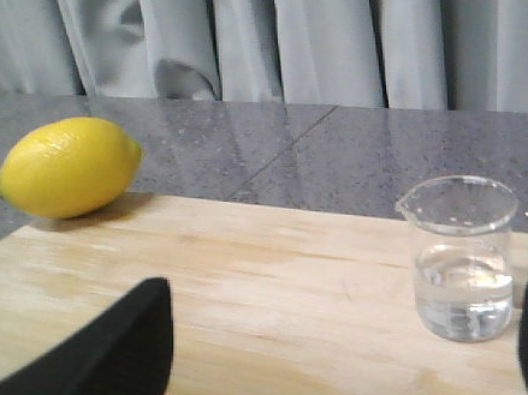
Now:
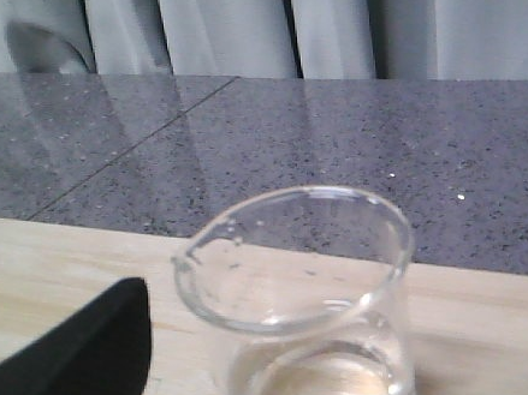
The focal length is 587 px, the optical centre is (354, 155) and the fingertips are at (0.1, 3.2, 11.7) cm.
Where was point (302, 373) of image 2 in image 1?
[451, 272]
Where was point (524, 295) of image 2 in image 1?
out of view
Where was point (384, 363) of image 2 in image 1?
[495, 269]
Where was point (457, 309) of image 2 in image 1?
[526, 254]
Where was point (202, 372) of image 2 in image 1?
[381, 281]
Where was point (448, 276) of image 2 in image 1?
[520, 237]
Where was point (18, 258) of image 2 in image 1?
[240, 223]
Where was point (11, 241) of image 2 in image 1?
[229, 213]
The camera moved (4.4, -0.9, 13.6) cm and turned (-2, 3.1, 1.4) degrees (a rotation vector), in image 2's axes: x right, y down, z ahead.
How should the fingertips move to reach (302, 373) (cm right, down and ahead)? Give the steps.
Match in image 1: (451, 272)
Lens distortion: small
Without the rotation = (451, 272) rotated by (2, -3.1, -1.4) degrees = (421, 248)
Shift in y = 248 - 373 = -125 px
Pixels from centre = 248 - 155 = 93 px
Depth = (focal length · move down - pixels from centre · move ahead) / shift = (587 · (-0.9) - 93 · 13.6) / (-125) = (-528.3 - 1264.8) / (-125) = -1793.1 / (-125) = 14.3 cm
Right of the camera = (x - centre x) · depth / focal length = (302 - 354) · 14.3 / 587 = -1.3 cm
Down from the camera = (y - centre y) · depth / focal length = (373 - 155) · 14.3 / 587 = 5.3 cm
Offset = (right, down, depth) - fingertips = (-1.3, 5.3, 14.3) - (0.1, 3.2, 11.7) = (-1.4, 2.1, 2.6) cm
Between the fingers? no
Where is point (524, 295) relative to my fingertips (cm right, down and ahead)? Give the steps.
Match in image 1: out of view, so can't triangulate
Depth by eye ≈ 18.8 cm
Right of the camera = (x - centre x) · depth / focal length = (524 - 354) · 18.8 / 587 = 5.4 cm
Down from the camera = (y - centre y) · depth / focal length = (295 - 155) · 18.8 / 587 = 4.5 cm
Offset = (right, down, depth) - fingertips = (5.4, 4.5, 18.8) - (0.1, 3.2, 11.7) = (5.3, 1.3, 7.1) cm
Between the fingers? no
